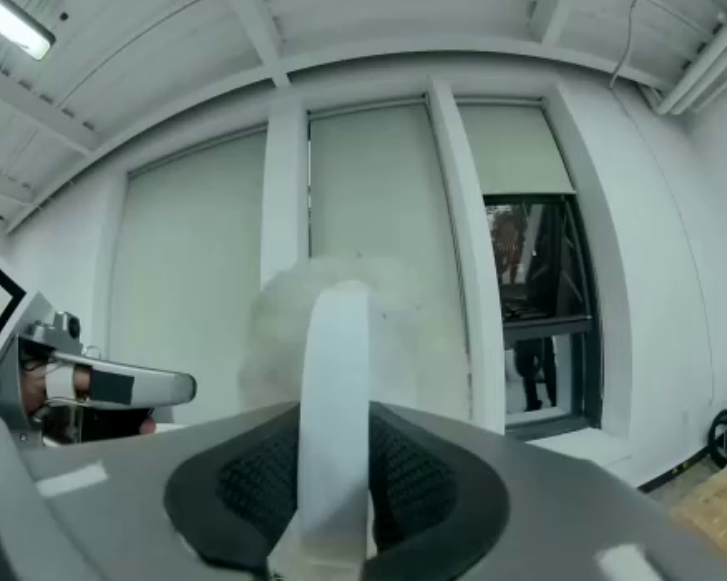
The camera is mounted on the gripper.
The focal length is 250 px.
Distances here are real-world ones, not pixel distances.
**Between the point at (251, 135) and the point at (437, 58), how far is it? Use a full sentence.**
As the crow flies, the point at (437, 58) to the point at (251, 135) is 1.40 meters.

**From where this photo was taken, how far away is the point at (251, 135)? Use a full sentence.**
The point at (251, 135) appears at a camera distance of 1.56 meters.

**How far into the scene is the point at (573, 322), counting from the camera? Use a full sentence.**
The point at (573, 322) has a depth from the camera of 1.25 meters.

**How far into the scene is the point at (439, 246), counting from the camera? Use a full sentence.**
From the lens, the point at (439, 246) is about 1.30 meters away.

**From this vantage point, how far off is the point at (437, 58)? Use a full sentence.**
The point at (437, 58) lies at roughly 1.27 meters from the camera.

**Please compute the straight-line distance between the point at (385, 181) and the point at (439, 246). Use a full sentence.**
The straight-line distance between the point at (385, 181) and the point at (439, 246) is 0.48 meters.

**How far away from the viewer does the point at (385, 181) sit? Use a full sentence.**
From the viewpoint of this photo, the point at (385, 181) is 1.38 meters away.

